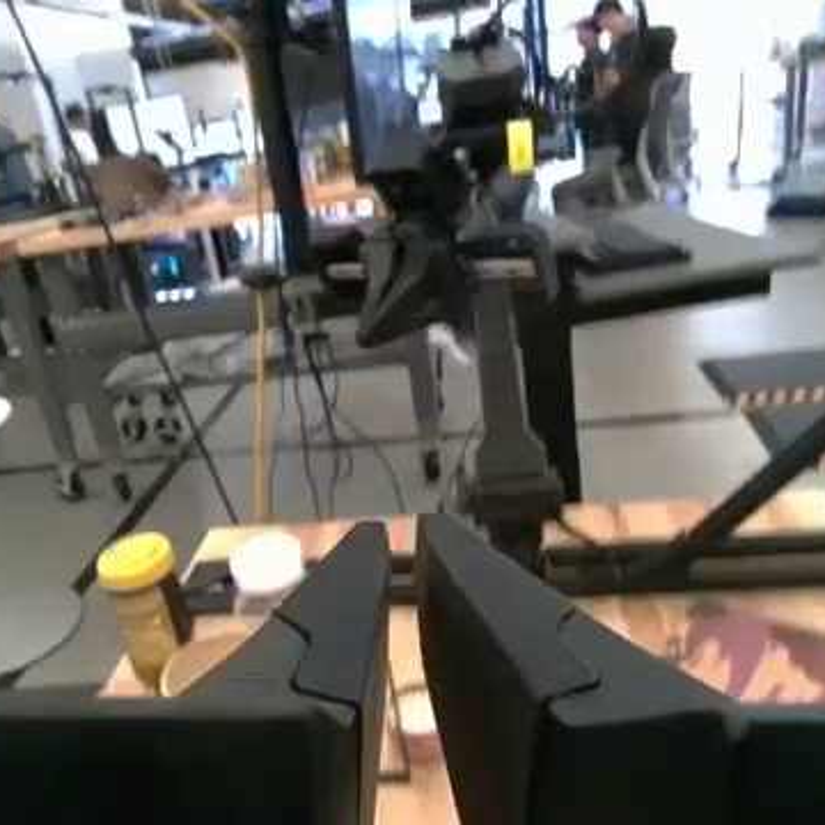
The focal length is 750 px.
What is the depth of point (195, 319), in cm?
234.3
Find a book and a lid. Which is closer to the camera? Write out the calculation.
Book: at (757, 656), depth ≈ 64.3 cm
Lid: at (136, 562), depth ≈ 48.0 cm
Comparison: 48.0 < 64.3
Closer to the camera: lid
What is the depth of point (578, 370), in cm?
318.7
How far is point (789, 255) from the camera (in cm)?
125.1
